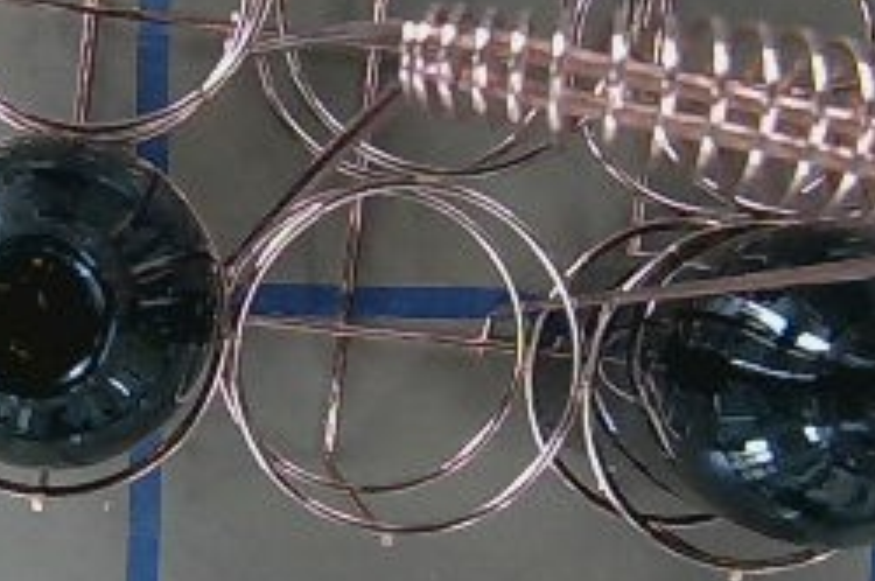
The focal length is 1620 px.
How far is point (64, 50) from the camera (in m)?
0.495
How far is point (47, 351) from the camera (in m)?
0.246
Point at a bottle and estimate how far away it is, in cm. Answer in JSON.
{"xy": [50, 281], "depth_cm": 24.5}
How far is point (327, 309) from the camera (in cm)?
50.5
